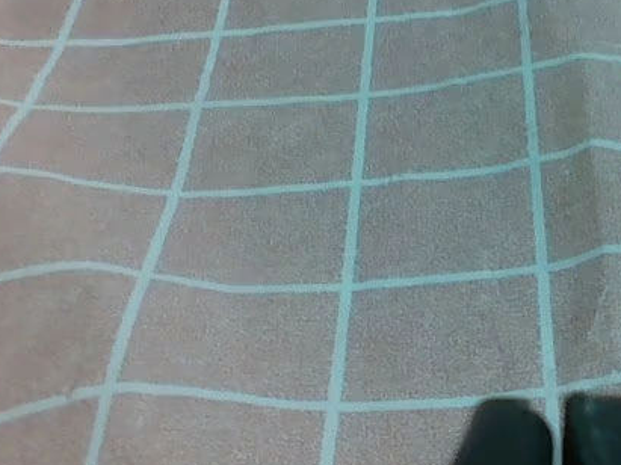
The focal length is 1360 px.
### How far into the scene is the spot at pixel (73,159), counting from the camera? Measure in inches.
15.2 inches

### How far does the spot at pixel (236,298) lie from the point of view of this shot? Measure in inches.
13.3 inches

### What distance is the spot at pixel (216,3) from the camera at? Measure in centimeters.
44.6 centimeters

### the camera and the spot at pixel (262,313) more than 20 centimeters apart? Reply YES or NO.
YES

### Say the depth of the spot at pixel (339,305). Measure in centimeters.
33.0 centimeters

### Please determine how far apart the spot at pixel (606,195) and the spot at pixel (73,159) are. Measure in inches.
5.8 inches

